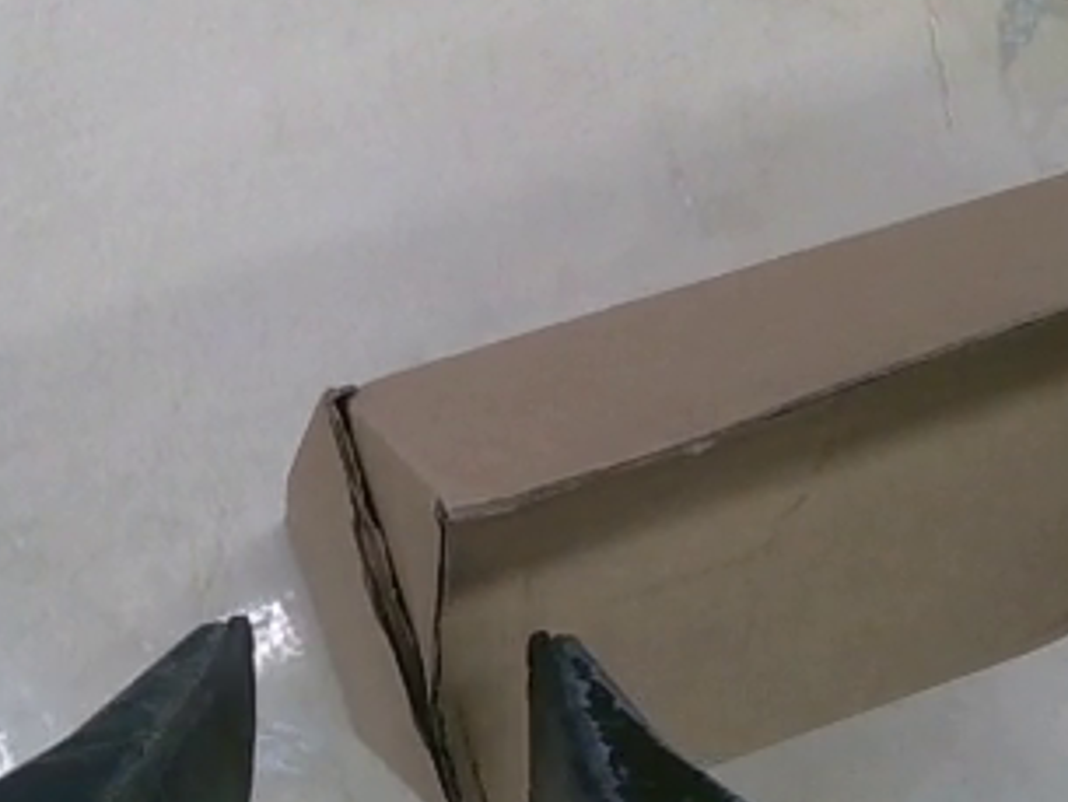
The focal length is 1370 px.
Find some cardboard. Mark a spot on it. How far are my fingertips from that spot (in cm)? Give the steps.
Where the fingertips would meet: at (387, 657), depth ≈ 14.8 cm
Cardboard: at (842, 474), depth ≈ 18.5 cm
Forward = object depth − fingertip depth = 18.5 − 14.8 = 3.7 cm
Right of the fingertips ≈ 6.0 cm
Down from the fingertips ≈ -1.9 cm
Straight-line distance = √(forward² + right² + down²) = √(3.7² + 6.0² + (-1.9)²) = 7.3 cm
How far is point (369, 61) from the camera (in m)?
0.383
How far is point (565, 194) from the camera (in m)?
0.383
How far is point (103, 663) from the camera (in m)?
0.341
